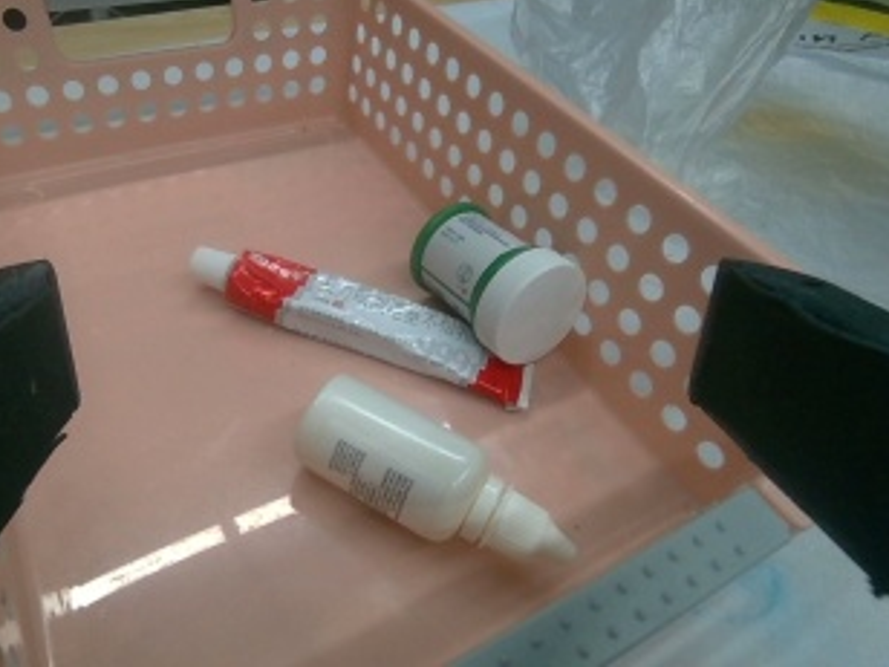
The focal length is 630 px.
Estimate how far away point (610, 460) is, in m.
0.212
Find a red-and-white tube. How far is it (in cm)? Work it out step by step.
Pixel: (318, 304)
Edges: (192, 257), (528, 380)
Size in pixels = √((528 − 192)² + (380 − 257)²) = 358 px
Actual size ≈ 13.5 cm
Depth = focal length × actual size / size in pixels = 630 × 13.5 / 358 = 23.8 cm
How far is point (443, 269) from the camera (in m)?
0.230
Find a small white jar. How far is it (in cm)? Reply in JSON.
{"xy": [512, 284], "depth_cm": 20.3}
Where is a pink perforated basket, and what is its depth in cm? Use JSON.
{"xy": [287, 140], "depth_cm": 32.9}
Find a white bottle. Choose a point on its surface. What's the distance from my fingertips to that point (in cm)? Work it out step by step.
Where the fingertips would meet: pixel (380, 294), depth ≈ 10.8 cm
White bottle: pixel (376, 446), depth ≈ 18.1 cm
Forward = object depth − fingertip depth = 18.1 − 10.8 = 7.3 cm
Right of the fingertips ≈ 0.2 cm
Down from the fingertips ≈ 4.1 cm
Total distance = √(forward² + right² + down²) = √(7.3² + 0.2² + 4.1²) = 8.4 cm
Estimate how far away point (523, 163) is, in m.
0.232
